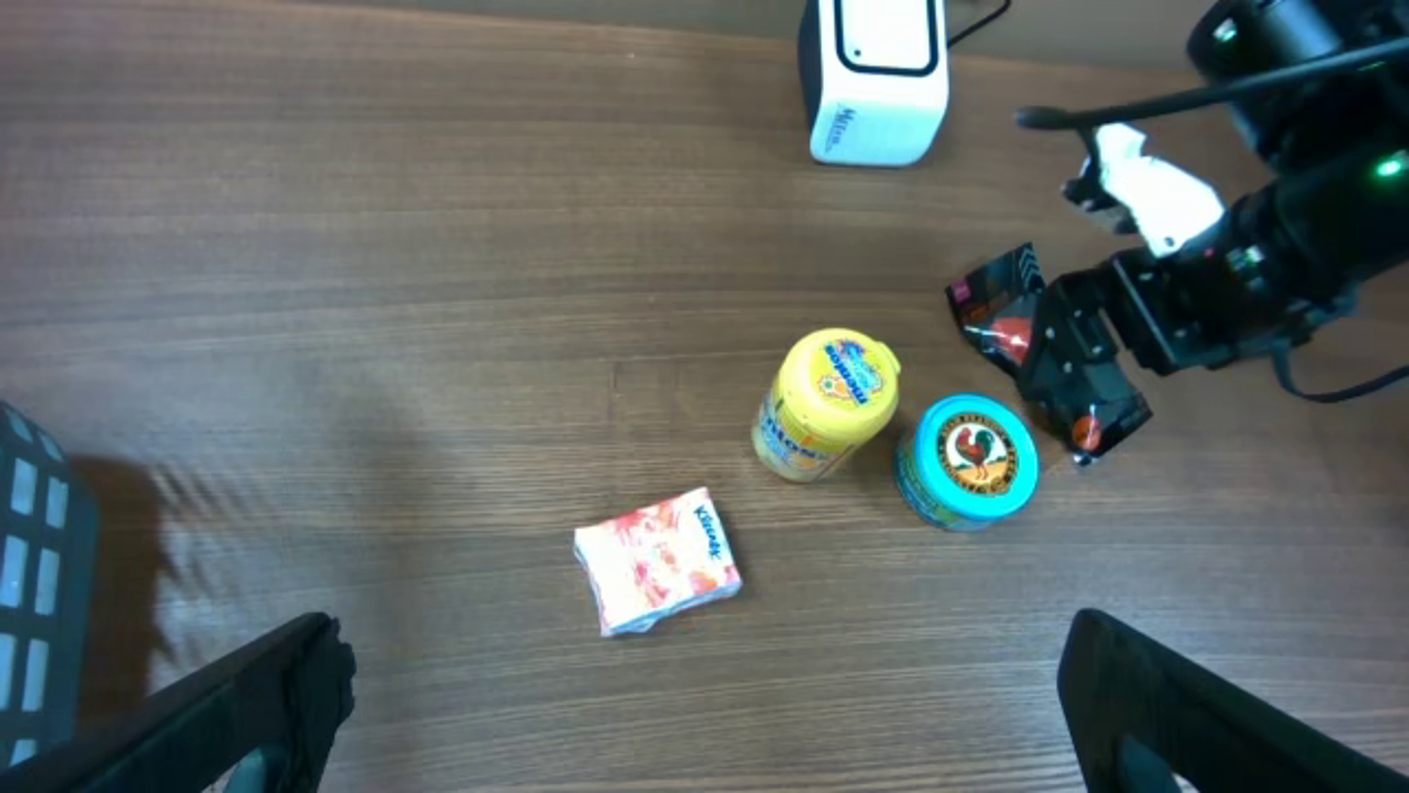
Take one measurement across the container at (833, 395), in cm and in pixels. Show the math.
Physical size ≈ 5.3 cm
Opposite edges: (776, 379), (874, 434)
Size in pixels = √((874 - 776)² + (434 - 379)²) = 112 px
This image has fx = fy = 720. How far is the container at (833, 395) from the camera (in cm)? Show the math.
Distance = focal length · physical size / size in pixels = 720 · 5.3 / 112 = 34.1 cm
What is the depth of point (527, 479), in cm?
38.7
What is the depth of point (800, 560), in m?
0.392
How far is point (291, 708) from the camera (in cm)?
8.3
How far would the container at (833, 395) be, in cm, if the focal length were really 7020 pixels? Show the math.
Distance = focal length · physical size / size in pixels = 7020 · 5.3 / 112 = 332.2 cm
